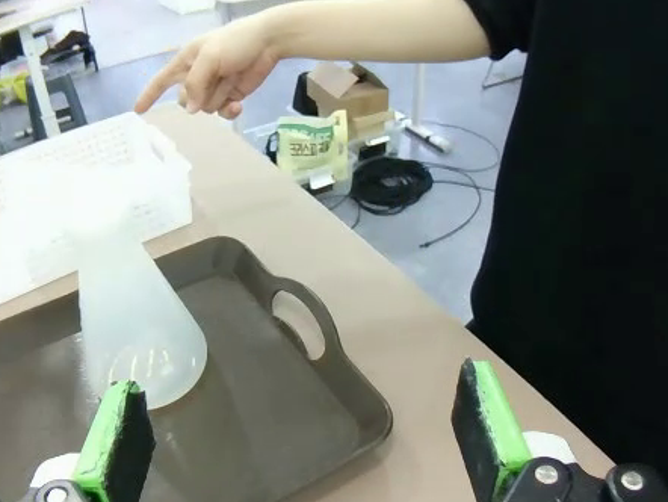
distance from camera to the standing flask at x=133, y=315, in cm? 37.3 cm
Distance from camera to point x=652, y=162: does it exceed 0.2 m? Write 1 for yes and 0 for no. 1
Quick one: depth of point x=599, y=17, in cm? 33.4 cm
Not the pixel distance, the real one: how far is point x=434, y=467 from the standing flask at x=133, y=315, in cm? 24.5 cm
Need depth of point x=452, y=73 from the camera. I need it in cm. 357.5 cm
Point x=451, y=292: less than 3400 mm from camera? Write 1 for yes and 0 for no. 1
